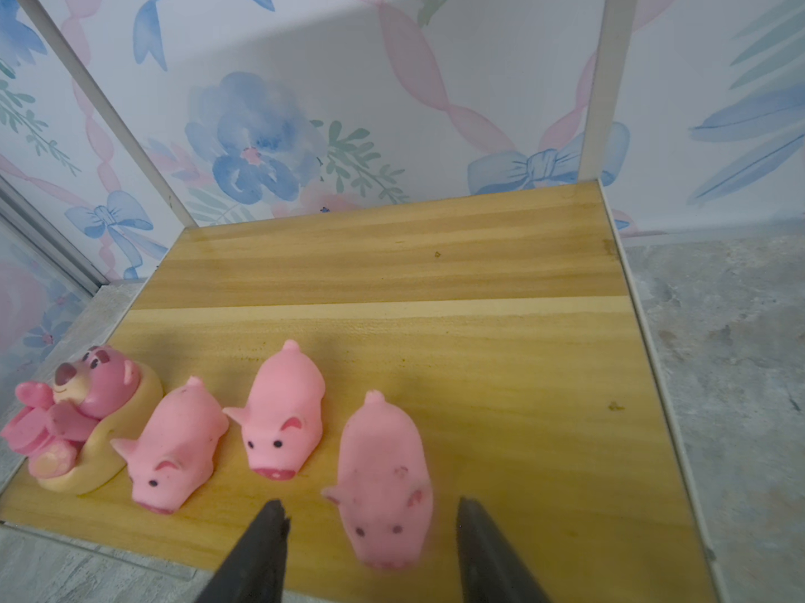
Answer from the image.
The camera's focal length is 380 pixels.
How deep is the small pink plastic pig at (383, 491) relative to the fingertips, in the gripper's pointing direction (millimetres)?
Approximately 16 millimetres

